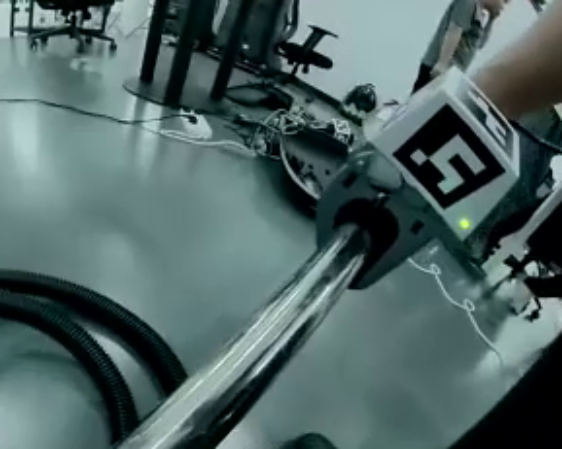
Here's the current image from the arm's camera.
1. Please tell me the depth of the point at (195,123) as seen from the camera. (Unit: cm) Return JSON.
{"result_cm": 115.8}
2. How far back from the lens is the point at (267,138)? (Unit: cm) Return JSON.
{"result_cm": 124.4}
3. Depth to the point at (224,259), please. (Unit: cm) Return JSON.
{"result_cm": 64.2}
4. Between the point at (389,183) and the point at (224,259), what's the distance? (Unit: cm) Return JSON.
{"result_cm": 47.4}
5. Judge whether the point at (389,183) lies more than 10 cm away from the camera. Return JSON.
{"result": true}
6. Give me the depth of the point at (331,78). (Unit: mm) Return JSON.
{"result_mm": 3770}
